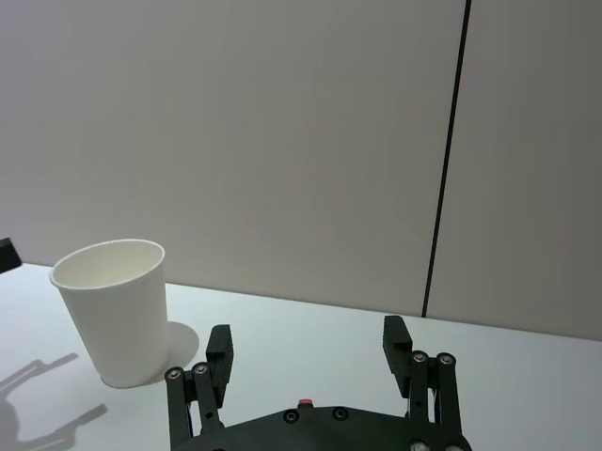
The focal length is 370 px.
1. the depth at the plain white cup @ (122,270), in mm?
349 mm.
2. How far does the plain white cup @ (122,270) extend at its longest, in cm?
13.0 cm.
